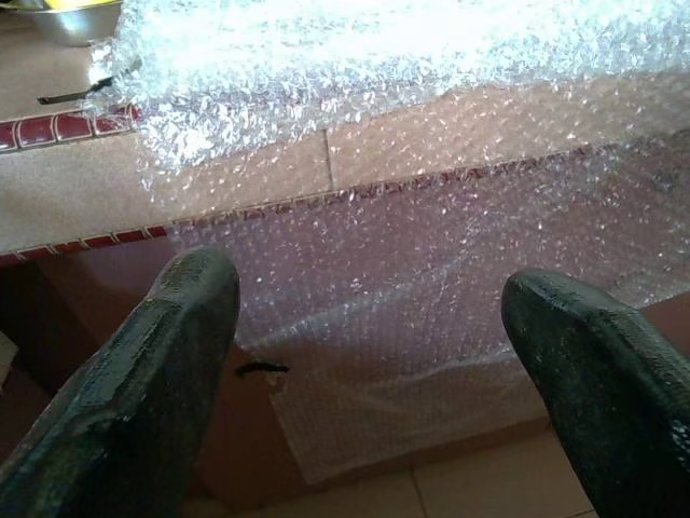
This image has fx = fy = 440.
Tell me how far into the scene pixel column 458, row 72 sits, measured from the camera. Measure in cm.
23.2

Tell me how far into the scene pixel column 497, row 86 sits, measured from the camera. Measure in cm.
23.6

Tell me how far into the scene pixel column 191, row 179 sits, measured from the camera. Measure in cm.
25.6

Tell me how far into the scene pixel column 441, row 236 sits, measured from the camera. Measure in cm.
32.7

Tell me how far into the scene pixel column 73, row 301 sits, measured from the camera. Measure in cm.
34.5

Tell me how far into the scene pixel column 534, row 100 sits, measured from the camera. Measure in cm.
24.7

